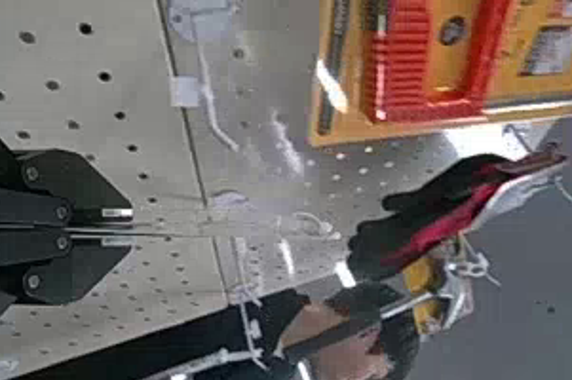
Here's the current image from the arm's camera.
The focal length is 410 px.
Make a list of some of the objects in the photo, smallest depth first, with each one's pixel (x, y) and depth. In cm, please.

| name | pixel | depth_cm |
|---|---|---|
| red and black work glove | [420, 219] | 34.4 |
| white metal peg hook | [479, 268] | 55.2 |

